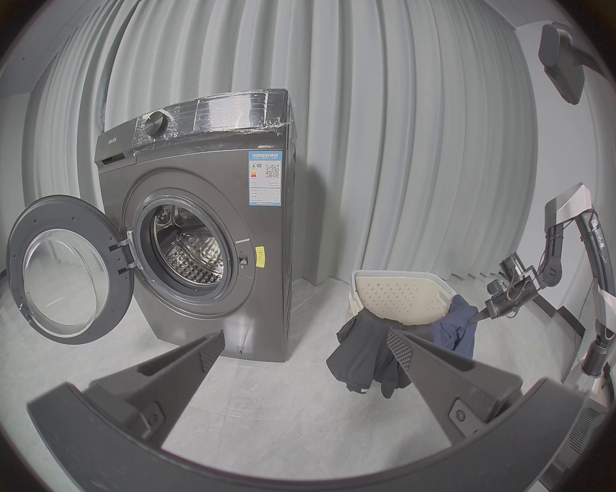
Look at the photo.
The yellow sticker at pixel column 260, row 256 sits 15.9 in from the camera.
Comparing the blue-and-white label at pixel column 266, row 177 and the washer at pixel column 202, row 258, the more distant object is the washer.
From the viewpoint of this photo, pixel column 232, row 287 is 17.7 in away.
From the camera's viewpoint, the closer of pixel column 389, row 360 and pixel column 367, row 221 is pixel column 389, row 360.
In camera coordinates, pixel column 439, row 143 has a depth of 30.6 in.
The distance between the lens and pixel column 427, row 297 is 25.0 in.
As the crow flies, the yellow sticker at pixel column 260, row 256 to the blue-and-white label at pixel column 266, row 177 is 7.1 in.
